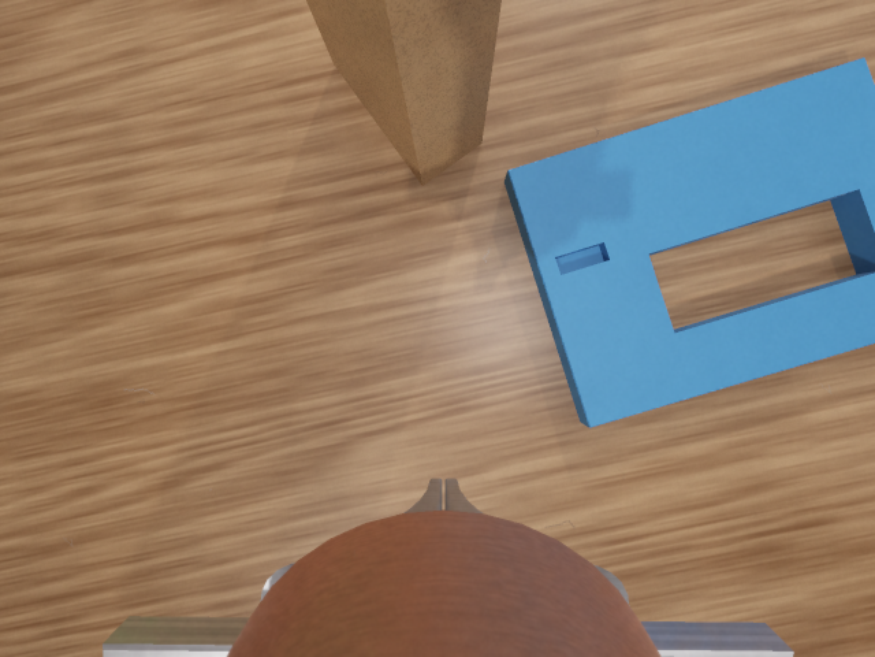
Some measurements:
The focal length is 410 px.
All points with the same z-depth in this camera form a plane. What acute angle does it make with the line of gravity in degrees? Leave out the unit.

87

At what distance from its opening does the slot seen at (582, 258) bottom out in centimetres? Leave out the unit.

0.7

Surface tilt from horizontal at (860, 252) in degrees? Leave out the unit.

90

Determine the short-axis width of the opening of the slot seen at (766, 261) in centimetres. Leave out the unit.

3.7

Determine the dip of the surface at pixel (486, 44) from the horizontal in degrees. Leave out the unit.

90

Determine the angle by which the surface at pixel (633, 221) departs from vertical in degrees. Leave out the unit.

90

